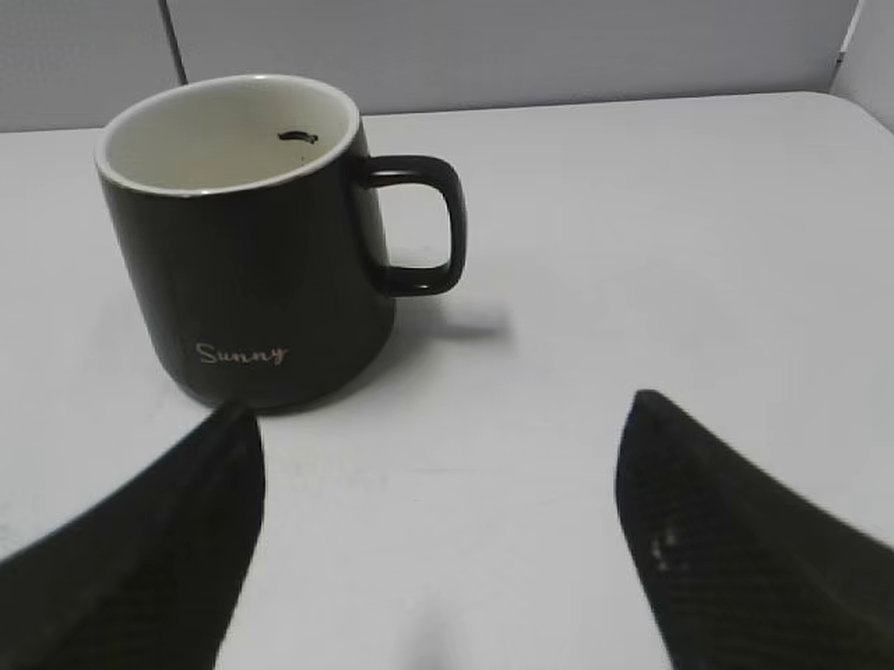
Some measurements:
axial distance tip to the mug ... 0.09 metres
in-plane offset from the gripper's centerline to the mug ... 0.05 metres left / 0.01 metres up
